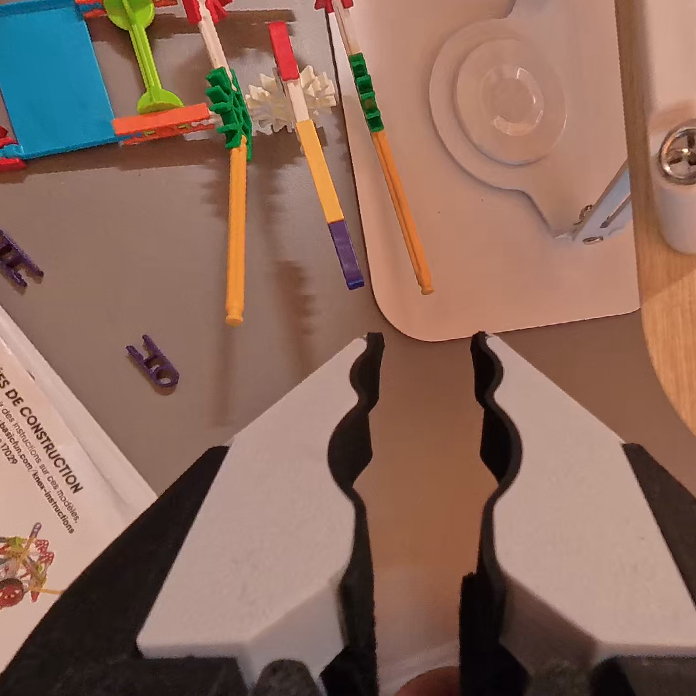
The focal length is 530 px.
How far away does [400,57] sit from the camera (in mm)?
271

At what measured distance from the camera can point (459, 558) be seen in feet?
0.843

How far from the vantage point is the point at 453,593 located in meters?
0.255

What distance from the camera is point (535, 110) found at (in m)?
0.270

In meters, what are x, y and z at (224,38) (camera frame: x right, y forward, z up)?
(-0.051, 0.264, 0.138)

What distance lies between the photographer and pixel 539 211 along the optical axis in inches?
10.72

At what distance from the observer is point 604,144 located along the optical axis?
0.280 m

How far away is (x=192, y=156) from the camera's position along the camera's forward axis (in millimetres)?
258

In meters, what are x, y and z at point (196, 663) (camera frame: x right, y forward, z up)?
(-0.016, 0.061, -0.036)

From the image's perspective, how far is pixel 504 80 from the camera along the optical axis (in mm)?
268

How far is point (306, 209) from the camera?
263 millimetres
